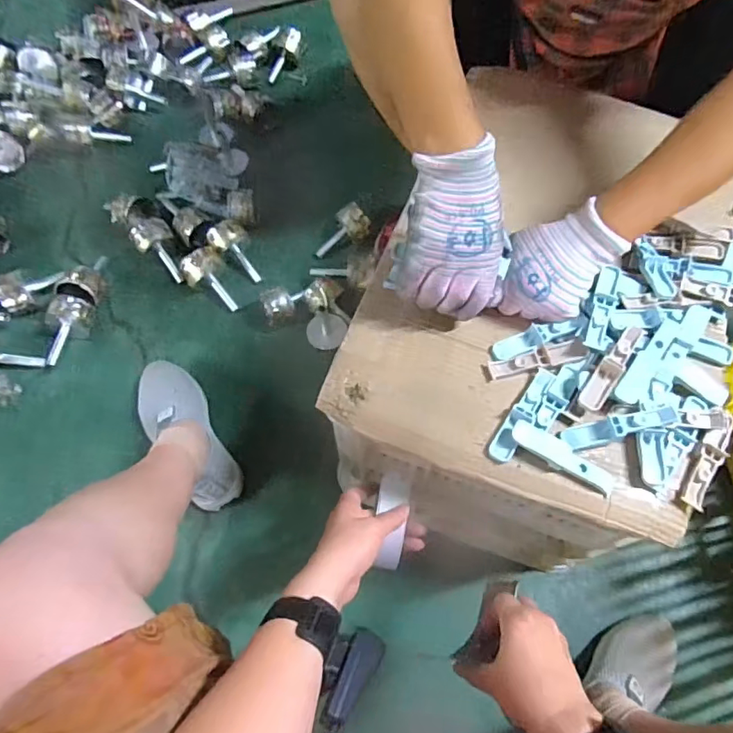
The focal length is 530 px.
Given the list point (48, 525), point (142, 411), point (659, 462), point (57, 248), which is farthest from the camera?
point (57, 248)

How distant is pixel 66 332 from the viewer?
0.86 m

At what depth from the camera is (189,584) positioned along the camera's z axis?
716mm

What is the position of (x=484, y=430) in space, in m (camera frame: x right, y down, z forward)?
(0.108, 0.058, 0.469)

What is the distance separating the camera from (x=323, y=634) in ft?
1.31

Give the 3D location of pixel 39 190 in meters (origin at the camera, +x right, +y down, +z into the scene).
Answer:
(-0.560, -0.301, 0.987)

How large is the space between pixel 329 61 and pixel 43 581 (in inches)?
44.57

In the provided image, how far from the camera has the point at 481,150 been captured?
1.388 feet

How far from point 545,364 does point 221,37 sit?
1043 millimetres

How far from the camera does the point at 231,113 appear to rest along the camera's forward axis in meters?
1.05

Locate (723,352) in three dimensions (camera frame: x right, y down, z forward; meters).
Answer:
(0.346, -0.013, 0.488)

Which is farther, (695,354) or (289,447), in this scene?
(289,447)

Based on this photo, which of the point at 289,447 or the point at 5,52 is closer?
the point at 289,447

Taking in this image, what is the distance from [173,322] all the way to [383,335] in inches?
20.33

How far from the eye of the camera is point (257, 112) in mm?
1062

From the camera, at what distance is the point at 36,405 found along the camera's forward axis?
84.1 centimetres

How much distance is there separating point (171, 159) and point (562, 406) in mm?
774

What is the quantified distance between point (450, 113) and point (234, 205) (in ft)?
1.96

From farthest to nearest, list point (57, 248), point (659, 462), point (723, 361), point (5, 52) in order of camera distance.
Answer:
point (5, 52) → point (57, 248) → point (723, 361) → point (659, 462)

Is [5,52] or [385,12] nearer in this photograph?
[385,12]

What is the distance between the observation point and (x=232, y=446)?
2.549ft

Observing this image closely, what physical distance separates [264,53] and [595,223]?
0.94 m

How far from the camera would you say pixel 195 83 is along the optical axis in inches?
42.46
